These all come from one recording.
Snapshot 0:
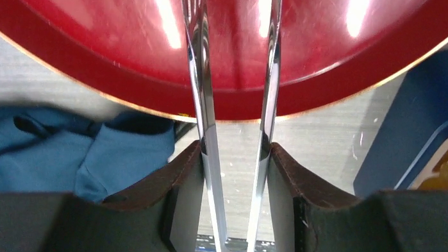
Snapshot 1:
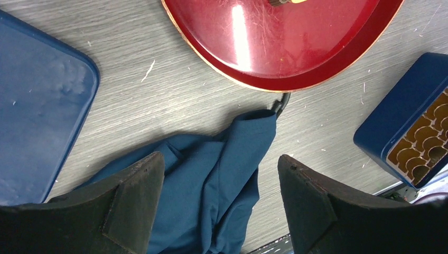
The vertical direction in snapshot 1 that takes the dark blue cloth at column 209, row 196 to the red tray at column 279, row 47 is up.
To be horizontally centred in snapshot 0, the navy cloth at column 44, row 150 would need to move right.
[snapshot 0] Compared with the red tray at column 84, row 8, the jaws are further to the right in the image.
